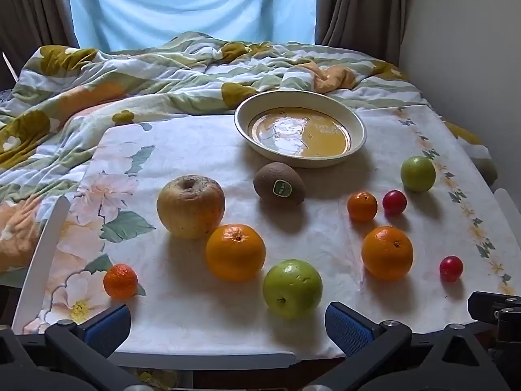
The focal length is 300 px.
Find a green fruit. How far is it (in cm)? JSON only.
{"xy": [291, 289], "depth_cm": 24.3}
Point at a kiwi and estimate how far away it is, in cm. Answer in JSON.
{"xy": [278, 183], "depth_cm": 33.1}
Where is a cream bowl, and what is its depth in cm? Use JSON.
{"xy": [262, 102], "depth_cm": 47.0}
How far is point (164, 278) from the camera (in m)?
0.31
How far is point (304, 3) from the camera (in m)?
1.22
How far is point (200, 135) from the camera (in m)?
0.45
